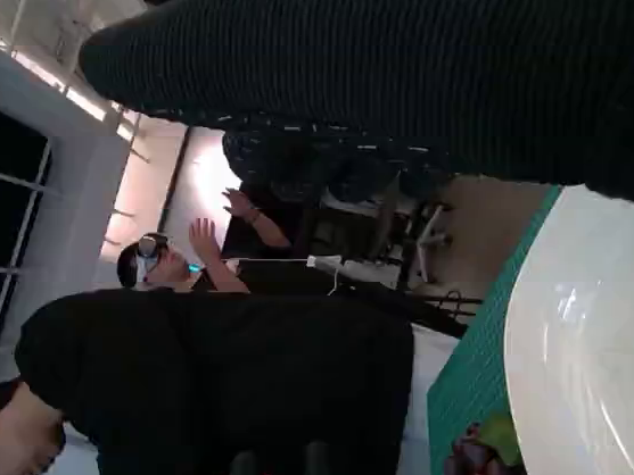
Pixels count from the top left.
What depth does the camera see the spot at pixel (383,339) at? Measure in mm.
Close to 723 mm.

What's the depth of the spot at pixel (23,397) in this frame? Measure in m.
Depth: 0.661 m.

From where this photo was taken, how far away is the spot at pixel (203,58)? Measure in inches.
Its depth is about 3.0 in.

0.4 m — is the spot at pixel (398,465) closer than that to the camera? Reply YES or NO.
NO.

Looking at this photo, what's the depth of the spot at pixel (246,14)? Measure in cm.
I'd say 7.4 cm.

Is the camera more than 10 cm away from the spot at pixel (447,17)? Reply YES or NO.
NO.

